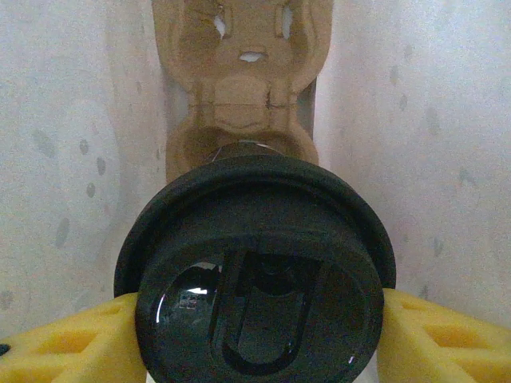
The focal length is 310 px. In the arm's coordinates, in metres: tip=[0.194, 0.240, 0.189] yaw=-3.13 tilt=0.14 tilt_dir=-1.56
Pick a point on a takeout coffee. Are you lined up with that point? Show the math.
Takeout coffee: at (259, 279)
Going straight down, the gripper lands at: (260, 309)
Gap right in the picture ~ -0.001 m
Gap up in the picture ~ 0.018 m
Picture right, in the arm's axes = (cos(yaw), sin(yaw)) = (cos(-3.13), sin(-3.13)) = (-1.000, -0.012)
Picture up, in the arm's axes = (-sin(yaw), cos(yaw)) = (0.012, -1.000)
Move = gap right * picture right + gap up * picture up = -0.001 * (-1.000, -0.012) + 0.018 * (0.012, -1.000) = (0.001, -0.018) m
New position = tip + move = (0.194, 0.240) + (0.001, -0.018) = (0.195, 0.222) m
Length of the move = sqrt(0.001**2 + (-0.018)**2) = 0.018 m
Lined up (within 0.02 m)? 0.018 < 0.02, so yes
